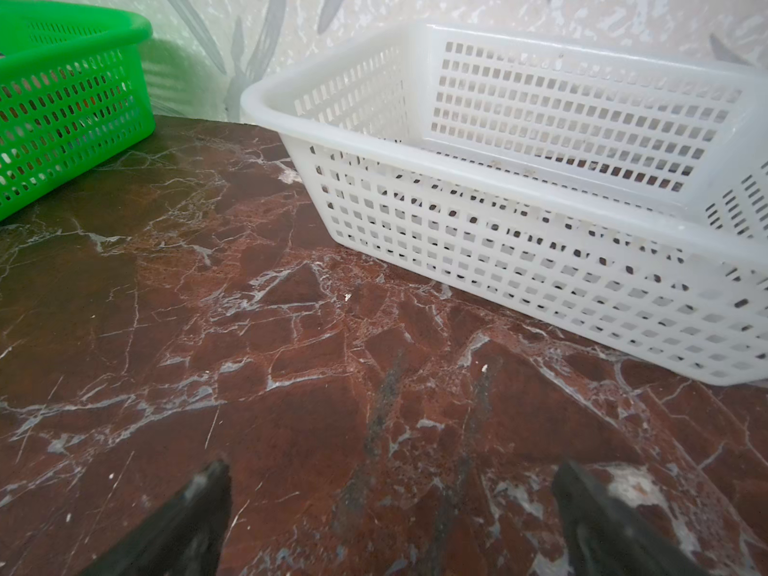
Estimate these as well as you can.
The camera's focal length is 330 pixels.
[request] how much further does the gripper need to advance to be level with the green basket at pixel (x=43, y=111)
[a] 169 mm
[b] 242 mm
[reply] b
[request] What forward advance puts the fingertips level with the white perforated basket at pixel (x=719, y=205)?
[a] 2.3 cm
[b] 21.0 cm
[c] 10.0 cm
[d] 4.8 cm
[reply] b
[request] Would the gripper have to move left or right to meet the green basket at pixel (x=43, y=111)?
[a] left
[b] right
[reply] a
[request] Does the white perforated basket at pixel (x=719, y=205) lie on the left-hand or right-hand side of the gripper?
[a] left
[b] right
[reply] b
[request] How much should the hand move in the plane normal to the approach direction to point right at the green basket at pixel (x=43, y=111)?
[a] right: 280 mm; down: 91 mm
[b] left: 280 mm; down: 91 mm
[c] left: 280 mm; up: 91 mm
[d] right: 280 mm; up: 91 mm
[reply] c
